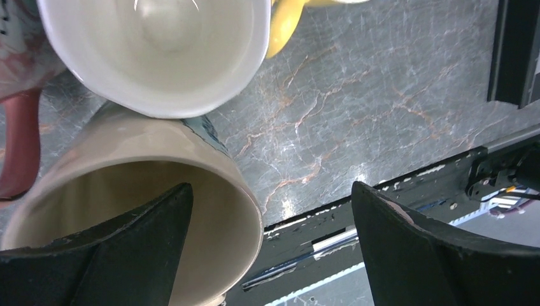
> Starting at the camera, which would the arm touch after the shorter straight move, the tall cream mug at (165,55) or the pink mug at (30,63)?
the pink mug
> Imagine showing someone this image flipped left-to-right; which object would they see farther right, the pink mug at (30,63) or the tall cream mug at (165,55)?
the pink mug
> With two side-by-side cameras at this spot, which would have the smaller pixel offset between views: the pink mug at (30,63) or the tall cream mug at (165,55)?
the tall cream mug
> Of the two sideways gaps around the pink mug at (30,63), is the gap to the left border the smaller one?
yes
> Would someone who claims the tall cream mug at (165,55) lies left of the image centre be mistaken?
no
